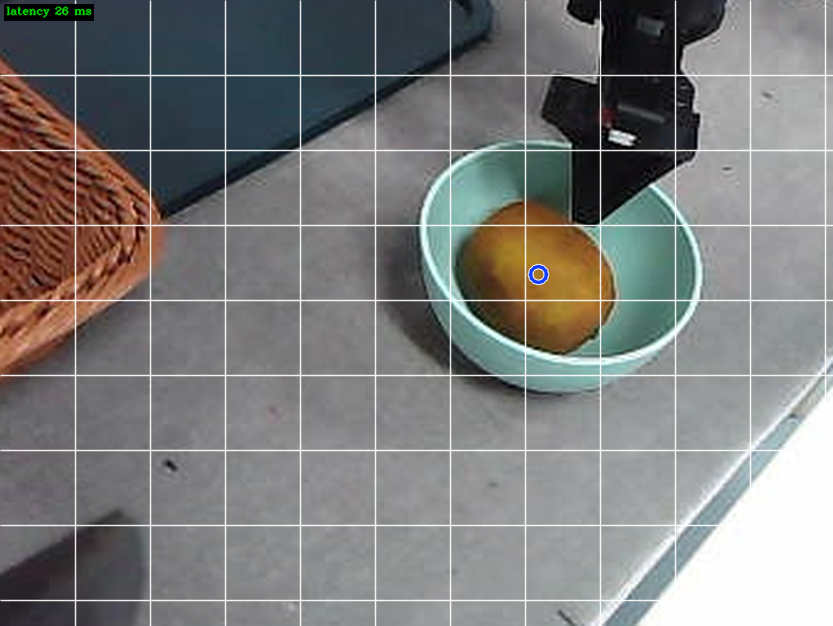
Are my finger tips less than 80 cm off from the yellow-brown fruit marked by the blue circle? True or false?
True
